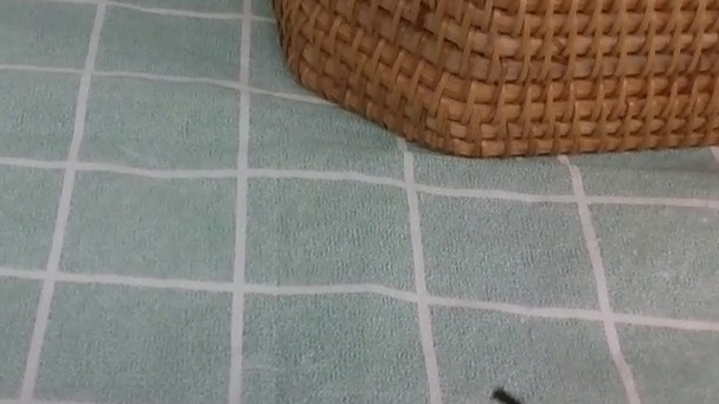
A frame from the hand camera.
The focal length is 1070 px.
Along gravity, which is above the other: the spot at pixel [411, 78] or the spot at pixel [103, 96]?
the spot at pixel [411, 78]
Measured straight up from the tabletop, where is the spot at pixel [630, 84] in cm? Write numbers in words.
three centimetres
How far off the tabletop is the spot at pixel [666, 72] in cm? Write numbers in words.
three centimetres
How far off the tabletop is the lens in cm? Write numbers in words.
twenty centimetres
